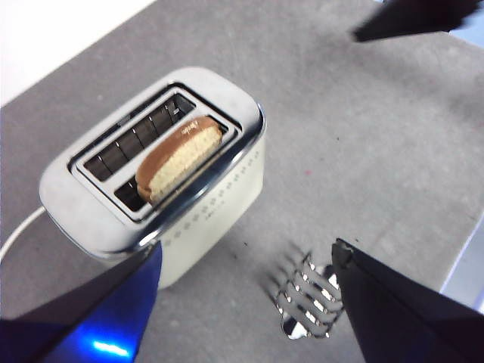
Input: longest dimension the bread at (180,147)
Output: approximately 4.2in
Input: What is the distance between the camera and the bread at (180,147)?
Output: approximately 13.2in
